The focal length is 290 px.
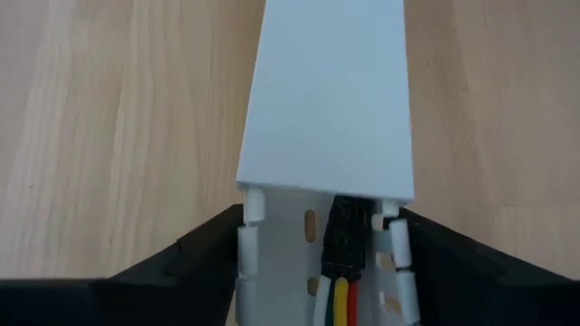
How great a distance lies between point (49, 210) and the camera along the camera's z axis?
0.12 meters

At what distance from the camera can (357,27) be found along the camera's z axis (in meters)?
0.09

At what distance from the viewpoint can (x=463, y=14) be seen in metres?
0.16

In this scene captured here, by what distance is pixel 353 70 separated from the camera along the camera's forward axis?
91mm

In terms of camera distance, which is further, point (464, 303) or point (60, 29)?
point (60, 29)

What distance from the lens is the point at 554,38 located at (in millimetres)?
154

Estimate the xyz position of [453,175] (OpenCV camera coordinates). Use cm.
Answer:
(7.3, 0.4, 13.3)

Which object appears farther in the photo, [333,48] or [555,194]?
[555,194]

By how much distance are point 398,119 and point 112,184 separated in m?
0.12

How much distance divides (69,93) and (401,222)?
0.15 metres

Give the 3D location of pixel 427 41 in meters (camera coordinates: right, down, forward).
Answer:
(0.070, -0.065, 0.151)

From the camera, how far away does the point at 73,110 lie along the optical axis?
0.440 feet

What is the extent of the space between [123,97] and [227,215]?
3.46 inches

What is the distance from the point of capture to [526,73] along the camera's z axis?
14.8 centimetres

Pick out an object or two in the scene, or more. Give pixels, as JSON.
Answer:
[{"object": "cables", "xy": [337, 299]}]

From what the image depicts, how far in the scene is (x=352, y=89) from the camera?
0.09m

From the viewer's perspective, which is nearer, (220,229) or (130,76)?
(220,229)

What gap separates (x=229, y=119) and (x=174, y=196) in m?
0.04
